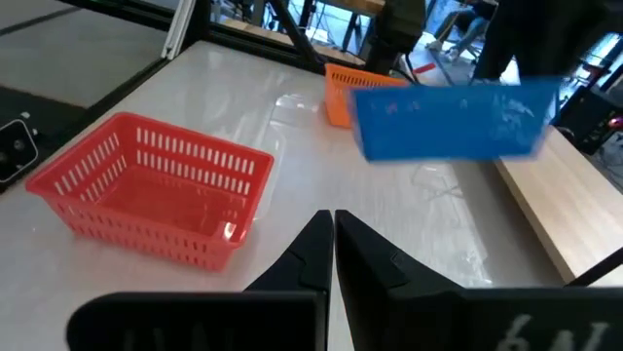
The camera is separated from point x=154, y=29 by 0.604 metres.
In the depth comparison of point x=559, y=41 and point x=225, y=160, the closer one is point x=559, y=41.
Looking through the camera, point x=545, y=157 is about 0.493 metres away.
